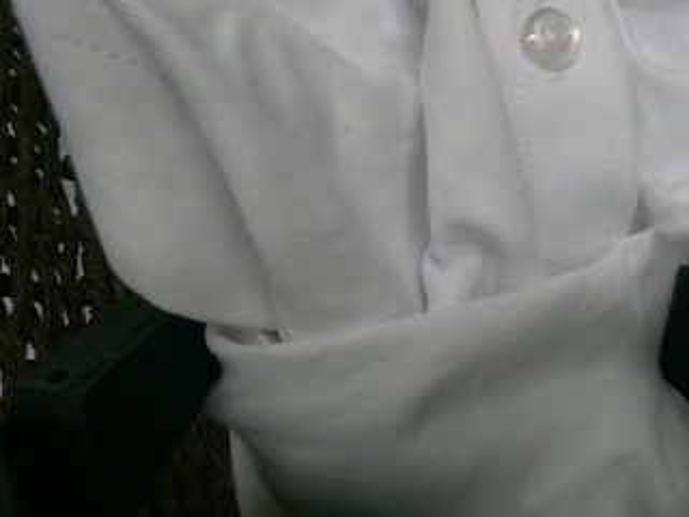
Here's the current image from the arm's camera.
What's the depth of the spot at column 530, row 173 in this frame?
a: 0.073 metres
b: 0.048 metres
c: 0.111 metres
a
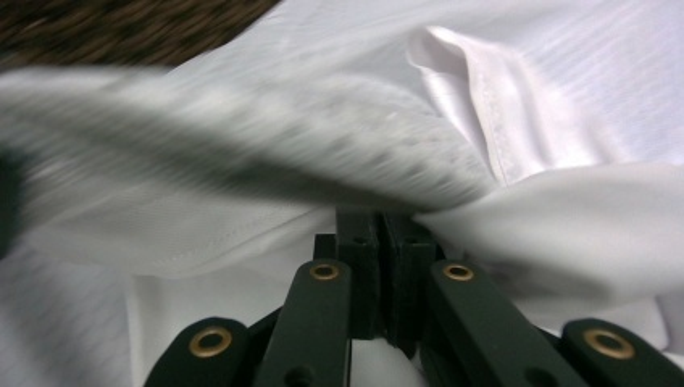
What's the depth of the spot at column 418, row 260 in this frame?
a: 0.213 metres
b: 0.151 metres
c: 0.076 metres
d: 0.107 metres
c
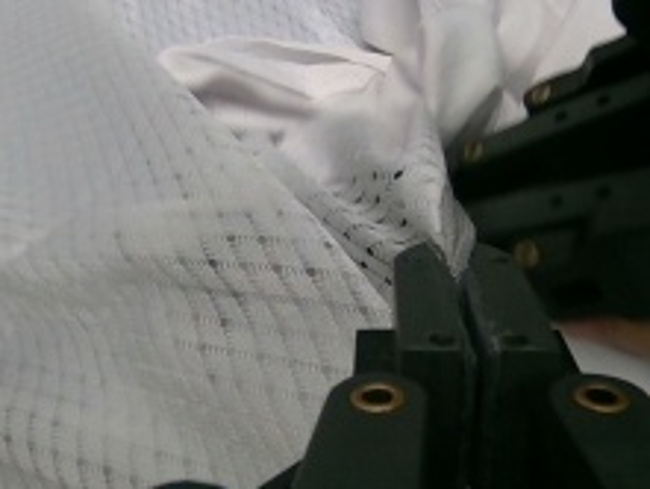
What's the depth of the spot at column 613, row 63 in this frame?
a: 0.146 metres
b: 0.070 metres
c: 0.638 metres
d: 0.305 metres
a
